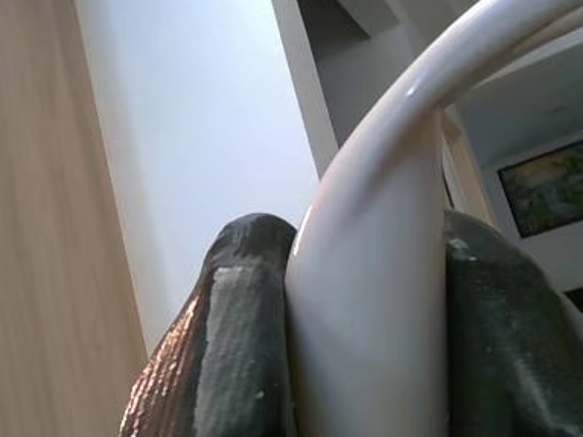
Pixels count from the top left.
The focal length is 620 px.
depth margin the point at (317, 119) over the point at (446, 398)	1070 millimeters
the point at (373, 256) distance from the point at (396, 119)	15 millimeters
line length the point at (465, 52) to the point at (328, 256)	26 millimeters
range to the point at (328, 256)	70 millimeters
distance camera to the point at (396, 119)	69 millimeters
real distance the point at (315, 270) to the point at (446, 398)	22 millimeters
the point at (465, 52) distance to camera	65 millimeters
